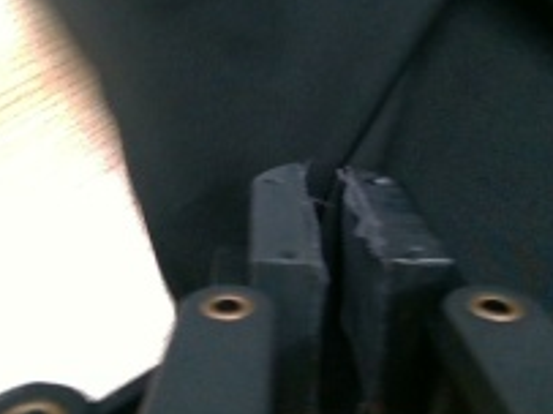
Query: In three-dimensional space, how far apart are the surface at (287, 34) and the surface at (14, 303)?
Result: Around 3 inches.
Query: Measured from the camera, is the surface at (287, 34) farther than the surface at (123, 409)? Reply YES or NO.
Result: YES
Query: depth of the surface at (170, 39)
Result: The camera is 5 inches from the surface at (170, 39).
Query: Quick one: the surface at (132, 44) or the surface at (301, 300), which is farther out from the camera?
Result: I'd go with the surface at (132, 44).
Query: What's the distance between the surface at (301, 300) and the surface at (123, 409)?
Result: I'd say 1 inch.
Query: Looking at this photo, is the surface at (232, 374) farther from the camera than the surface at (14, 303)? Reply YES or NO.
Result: NO
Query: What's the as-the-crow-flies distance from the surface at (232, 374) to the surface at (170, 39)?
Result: Approximately 3 inches.
